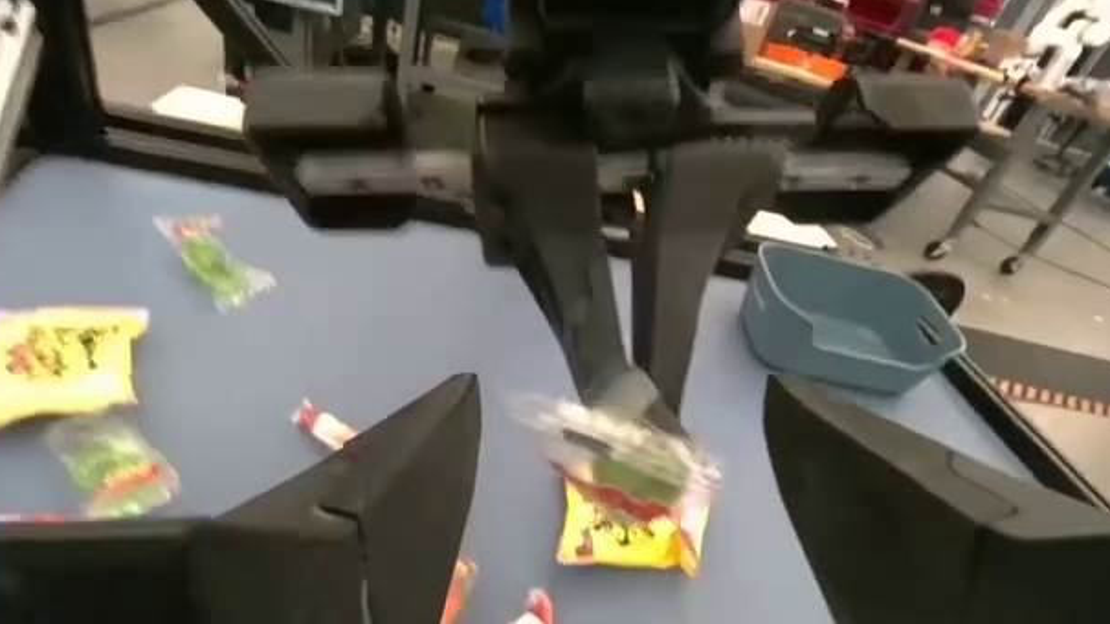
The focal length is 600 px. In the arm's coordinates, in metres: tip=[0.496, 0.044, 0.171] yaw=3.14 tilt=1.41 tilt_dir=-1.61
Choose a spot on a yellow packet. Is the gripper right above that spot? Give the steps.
Yellow packet: at (52, 349)
Going straight down, the gripper lands at: (617, 417)
Error right in the picture: about -0.221 m
Error up in the picture: about 0.135 m
Picture right, in the arm's axes = (cos(yaw), sin(yaw)) = (cos(3.14), sin(3.14)) = (-1.000, 0.002)
Picture up, in the arm's axes = (-sin(yaw), cos(yaw)) = (-0.002, -1.000)
Move = error right * picture right + error up * picture up = -0.221 * (-1.000, 0.002) + 0.135 * (-0.002, -1.000) = (0.221, -0.135) m
Goal = tip + move = (0.496, 0.044) + (0.221, -0.135) = (0.717, -0.091) m
Distance to move = sqrt(0.221^2 + (-0.135)^2) = 0.259 m
Lined up (within 0.02 m)? 0.259 >= 0.02, so no
